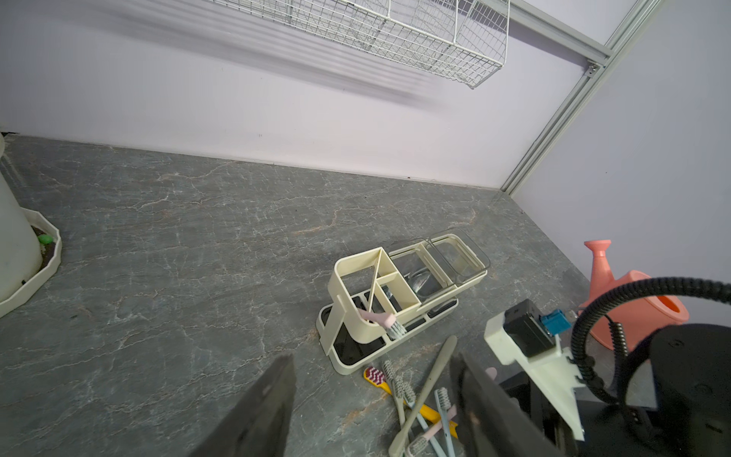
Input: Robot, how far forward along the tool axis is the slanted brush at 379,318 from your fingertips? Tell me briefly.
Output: About 114 mm along the axis.
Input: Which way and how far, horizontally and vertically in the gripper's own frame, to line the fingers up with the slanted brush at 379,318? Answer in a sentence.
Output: It's 10 mm to the right and 92 mm down.
